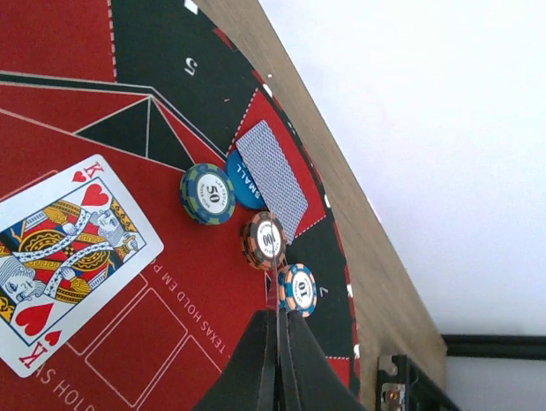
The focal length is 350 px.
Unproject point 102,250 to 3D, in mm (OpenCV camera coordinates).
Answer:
(-82, 22, 165)

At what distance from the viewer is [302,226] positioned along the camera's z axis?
0.315m

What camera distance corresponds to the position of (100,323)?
0.158 metres

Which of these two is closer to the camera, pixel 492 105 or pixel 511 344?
pixel 492 105

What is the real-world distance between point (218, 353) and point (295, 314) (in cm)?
14.2

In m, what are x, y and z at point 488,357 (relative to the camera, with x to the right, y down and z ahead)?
(0.367, 0.259, 0.583)

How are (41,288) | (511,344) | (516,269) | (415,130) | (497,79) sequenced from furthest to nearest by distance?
(511,344)
(516,269)
(415,130)
(497,79)
(41,288)

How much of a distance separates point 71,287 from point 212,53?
0.198m

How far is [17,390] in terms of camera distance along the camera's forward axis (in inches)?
5.09

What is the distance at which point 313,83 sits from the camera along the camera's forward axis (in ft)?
1.350

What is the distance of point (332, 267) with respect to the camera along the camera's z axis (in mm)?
340

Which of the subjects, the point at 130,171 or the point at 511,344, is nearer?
the point at 130,171

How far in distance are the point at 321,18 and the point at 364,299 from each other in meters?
0.308

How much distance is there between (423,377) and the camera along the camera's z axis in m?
0.388

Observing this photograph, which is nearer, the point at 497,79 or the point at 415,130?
the point at 497,79

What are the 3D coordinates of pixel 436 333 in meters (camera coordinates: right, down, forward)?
(0.270, 0.212, 0.566)

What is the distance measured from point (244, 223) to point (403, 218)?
319 millimetres

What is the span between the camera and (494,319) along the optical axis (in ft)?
1.847

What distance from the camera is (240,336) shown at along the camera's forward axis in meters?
0.074

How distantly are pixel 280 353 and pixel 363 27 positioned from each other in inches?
14.32

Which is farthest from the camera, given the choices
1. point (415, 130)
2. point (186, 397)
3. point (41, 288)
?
point (415, 130)

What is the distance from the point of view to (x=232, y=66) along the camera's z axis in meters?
0.284

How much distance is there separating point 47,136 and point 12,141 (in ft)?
0.047
